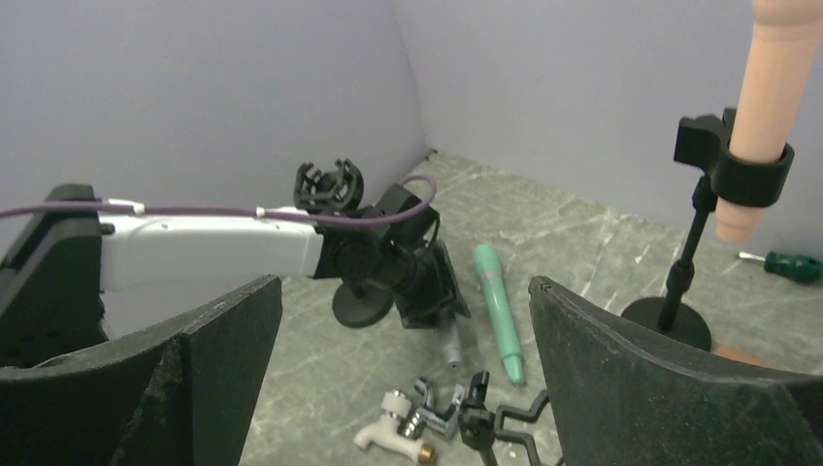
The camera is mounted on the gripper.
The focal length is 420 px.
The black clip seen at (752, 175) sits 31 cm from the gripper's fingertips.
The lateral offset of the microphone seen at (767, 88) from the gripper fingertips is 24 cm to the right.
The sideways correction needed to align the end effector with the stand seen at (684, 262) is 30 cm to the right.
